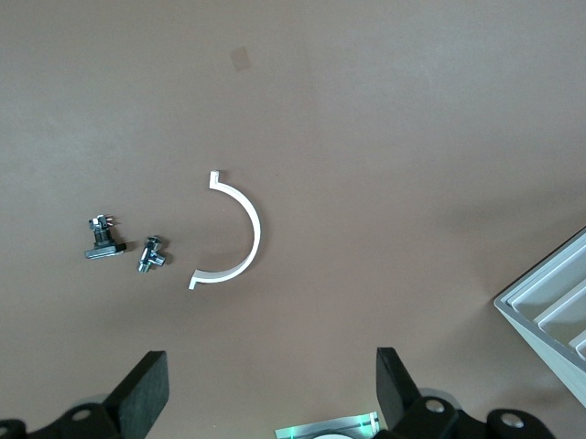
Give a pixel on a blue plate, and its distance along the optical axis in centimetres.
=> Can't see any blue plate
